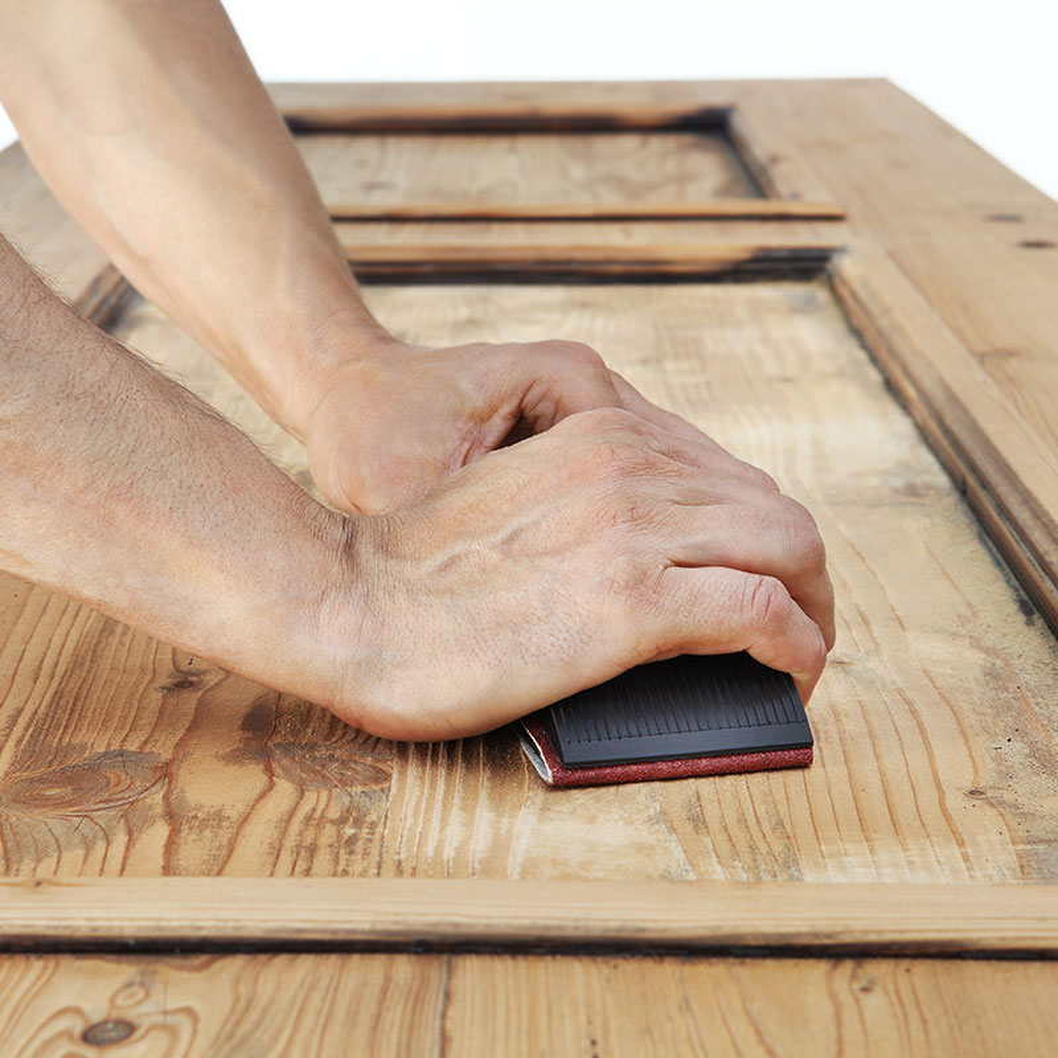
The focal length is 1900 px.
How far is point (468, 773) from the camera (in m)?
0.471
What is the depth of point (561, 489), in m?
0.486
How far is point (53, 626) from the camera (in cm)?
51.4
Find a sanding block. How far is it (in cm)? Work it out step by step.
Location: (672, 725)
Edges: (521, 741), (802, 709)
Size in the image = √((802 - 521)² + (741 - 709)²) = 283 px
Real size ≈ 7.0 cm
Distance from the camera = focal length × real size / size in the image = 1900 × 7.0 / 283 = 47.0 cm
